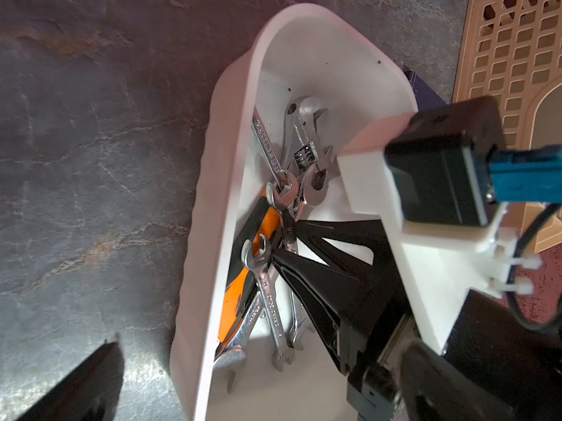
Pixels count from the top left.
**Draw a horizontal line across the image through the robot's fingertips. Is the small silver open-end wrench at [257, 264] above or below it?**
above

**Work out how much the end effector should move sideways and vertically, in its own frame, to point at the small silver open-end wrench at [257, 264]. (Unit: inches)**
left by 0.1; down by 1.8

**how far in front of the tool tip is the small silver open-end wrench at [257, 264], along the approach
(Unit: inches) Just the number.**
3.8

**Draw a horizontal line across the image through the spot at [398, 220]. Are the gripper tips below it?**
yes

